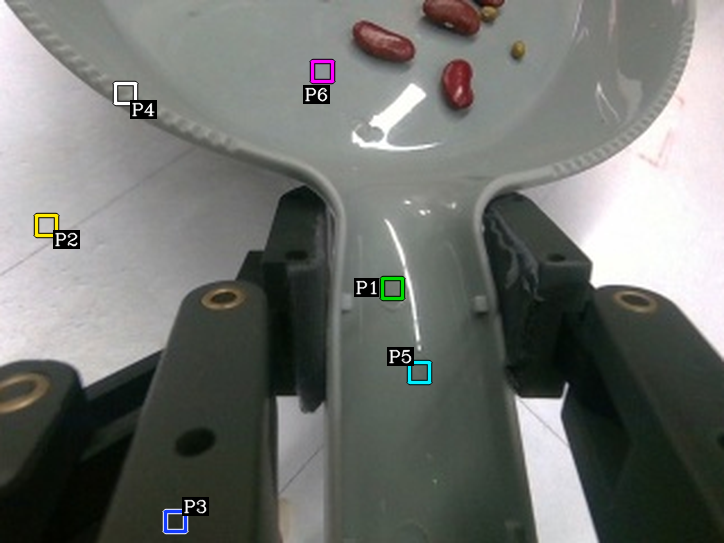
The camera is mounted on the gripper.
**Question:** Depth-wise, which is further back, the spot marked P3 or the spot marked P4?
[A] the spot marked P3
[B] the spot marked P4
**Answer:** B

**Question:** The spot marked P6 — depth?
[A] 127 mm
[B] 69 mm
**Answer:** A

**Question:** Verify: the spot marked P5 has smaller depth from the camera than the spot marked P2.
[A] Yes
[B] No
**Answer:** A

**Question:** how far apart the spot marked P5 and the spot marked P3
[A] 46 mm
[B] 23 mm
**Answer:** A

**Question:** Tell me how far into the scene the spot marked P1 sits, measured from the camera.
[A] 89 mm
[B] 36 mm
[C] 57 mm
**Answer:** A

